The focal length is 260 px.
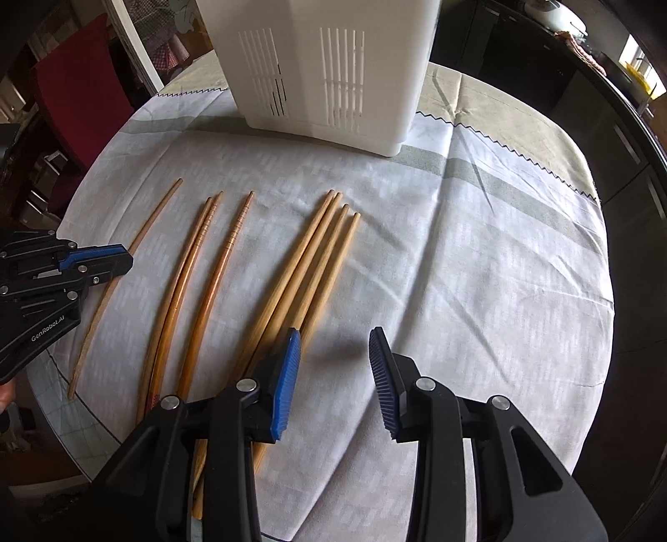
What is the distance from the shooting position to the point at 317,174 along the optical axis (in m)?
0.17

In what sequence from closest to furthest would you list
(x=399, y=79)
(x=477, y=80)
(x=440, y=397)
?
(x=440, y=397) → (x=399, y=79) → (x=477, y=80)

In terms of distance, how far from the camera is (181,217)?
0.16 meters

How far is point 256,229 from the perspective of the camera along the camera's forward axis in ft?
0.51

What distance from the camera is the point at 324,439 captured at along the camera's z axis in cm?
11.8

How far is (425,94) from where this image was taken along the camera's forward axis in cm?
19.8

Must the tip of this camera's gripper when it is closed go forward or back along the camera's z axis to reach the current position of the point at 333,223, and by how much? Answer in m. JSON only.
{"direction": "forward", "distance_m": 0.025}

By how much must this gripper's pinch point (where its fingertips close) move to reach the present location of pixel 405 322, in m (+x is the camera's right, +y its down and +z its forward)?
(0.040, -0.011, 0.006)

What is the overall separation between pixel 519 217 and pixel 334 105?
0.509 ft

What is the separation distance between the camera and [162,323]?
13.7cm

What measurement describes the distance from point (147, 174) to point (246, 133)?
0.10 m

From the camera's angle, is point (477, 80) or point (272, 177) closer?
point (272, 177)

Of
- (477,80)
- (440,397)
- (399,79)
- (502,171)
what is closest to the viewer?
(440,397)

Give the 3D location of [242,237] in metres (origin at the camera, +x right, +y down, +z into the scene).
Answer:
(-0.056, -0.024, 0.155)

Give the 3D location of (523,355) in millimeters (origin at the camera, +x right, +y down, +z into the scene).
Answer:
(122, 51, 124)

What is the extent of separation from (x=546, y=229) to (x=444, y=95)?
16.7 cm

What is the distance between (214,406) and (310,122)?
0.18 m

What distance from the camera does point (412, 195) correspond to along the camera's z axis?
159mm

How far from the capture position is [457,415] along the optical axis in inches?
2.39

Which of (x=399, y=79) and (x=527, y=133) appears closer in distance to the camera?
(x=399, y=79)

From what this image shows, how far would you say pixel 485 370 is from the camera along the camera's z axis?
0.405 ft

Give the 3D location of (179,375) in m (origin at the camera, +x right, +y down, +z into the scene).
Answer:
(-0.094, 0.062, 0.130)

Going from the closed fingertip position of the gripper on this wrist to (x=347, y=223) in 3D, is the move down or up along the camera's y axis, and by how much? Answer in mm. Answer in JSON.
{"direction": "up", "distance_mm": 68}

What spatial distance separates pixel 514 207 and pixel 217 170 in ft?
0.76

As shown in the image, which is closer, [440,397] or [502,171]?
[440,397]

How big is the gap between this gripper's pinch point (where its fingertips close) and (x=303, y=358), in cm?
1.8

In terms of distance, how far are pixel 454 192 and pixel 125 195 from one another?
283 millimetres
